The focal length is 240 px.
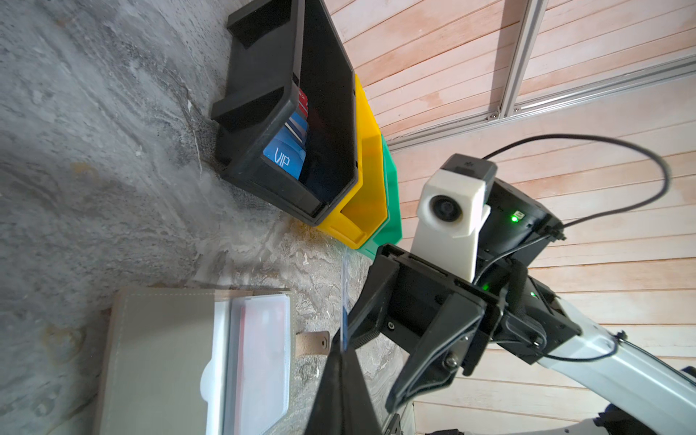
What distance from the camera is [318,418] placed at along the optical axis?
0.206 ft

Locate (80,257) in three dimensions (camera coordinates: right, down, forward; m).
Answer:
(-0.123, 0.015, 0.115)

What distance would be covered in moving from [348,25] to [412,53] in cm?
17.2

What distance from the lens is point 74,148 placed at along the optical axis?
118 millimetres

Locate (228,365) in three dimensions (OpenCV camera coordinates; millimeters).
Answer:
(-78, 92, 170)

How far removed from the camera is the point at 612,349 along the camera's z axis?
0.790 ft

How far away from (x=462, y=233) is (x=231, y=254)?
0.171 metres

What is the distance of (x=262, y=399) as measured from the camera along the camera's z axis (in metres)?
0.189

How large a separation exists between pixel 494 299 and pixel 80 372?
23.4 cm

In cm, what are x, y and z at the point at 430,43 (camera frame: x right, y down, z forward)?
(21.0, -39.3, 56.5)

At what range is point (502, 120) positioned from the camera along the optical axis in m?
0.768

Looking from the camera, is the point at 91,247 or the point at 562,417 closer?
the point at 91,247

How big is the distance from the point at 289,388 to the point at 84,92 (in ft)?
0.823

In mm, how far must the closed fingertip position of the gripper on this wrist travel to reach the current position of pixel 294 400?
193

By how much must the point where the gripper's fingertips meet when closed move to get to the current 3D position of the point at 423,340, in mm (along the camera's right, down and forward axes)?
(51, 16, 55)

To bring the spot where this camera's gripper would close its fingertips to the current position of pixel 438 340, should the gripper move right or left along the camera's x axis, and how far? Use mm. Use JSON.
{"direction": "right", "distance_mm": 60}

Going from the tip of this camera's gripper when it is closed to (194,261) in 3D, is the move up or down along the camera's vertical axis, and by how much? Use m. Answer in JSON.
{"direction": "up", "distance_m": 0.027}

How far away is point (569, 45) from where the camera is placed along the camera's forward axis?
1.880 feet

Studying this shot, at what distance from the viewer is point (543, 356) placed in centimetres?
24.1

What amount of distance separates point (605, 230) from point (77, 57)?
3.205ft

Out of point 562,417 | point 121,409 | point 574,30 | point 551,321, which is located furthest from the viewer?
point 562,417

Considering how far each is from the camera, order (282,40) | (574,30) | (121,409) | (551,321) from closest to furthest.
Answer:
(121,409) < (282,40) < (551,321) < (574,30)

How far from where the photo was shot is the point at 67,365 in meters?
0.106

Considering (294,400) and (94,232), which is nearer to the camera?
(94,232)

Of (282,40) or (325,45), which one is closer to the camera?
(282,40)

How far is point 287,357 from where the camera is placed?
8.98 inches

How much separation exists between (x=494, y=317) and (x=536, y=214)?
3.80 inches
